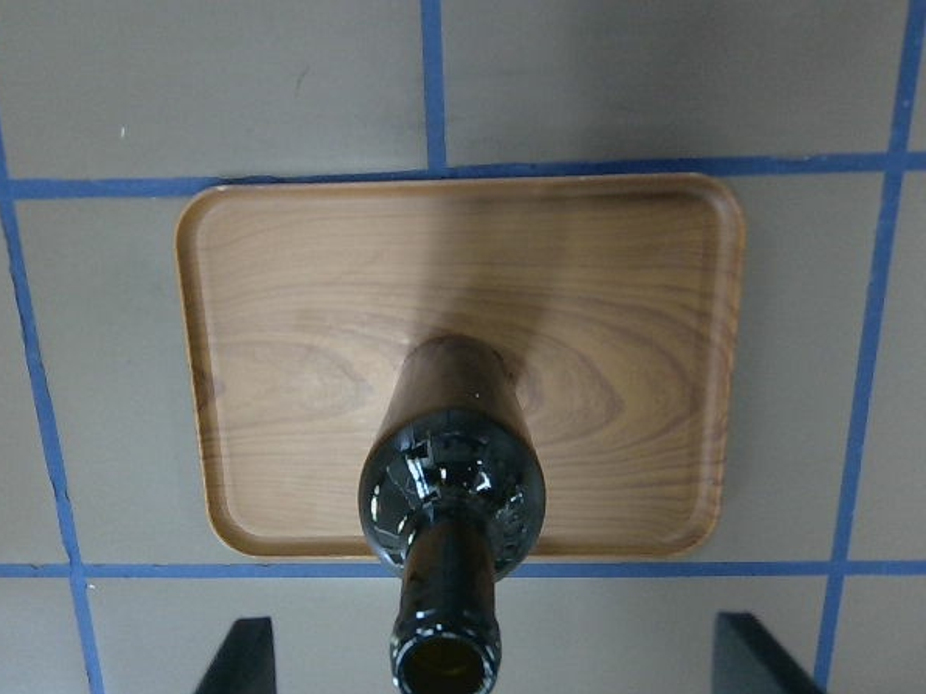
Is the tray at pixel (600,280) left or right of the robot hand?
right
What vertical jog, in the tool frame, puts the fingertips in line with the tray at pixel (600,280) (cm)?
up: 8.3
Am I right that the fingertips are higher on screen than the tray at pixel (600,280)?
no
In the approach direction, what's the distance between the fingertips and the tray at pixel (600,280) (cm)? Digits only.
25.6
